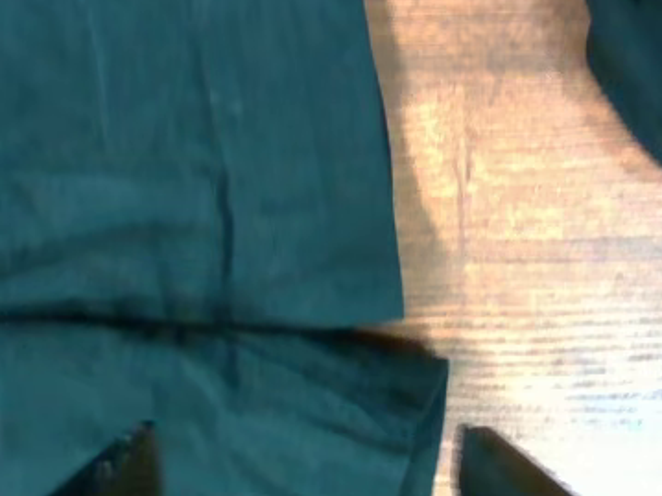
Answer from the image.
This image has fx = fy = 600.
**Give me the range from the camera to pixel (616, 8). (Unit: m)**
roughly 0.159 m

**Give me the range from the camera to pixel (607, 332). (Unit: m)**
roughly 0.192 m

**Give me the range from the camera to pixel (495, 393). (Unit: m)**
roughly 0.198 m

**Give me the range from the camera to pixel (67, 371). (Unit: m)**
roughly 0.205 m

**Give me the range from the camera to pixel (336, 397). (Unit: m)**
roughly 0.197 m

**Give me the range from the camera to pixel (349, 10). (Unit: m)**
roughly 0.179 m

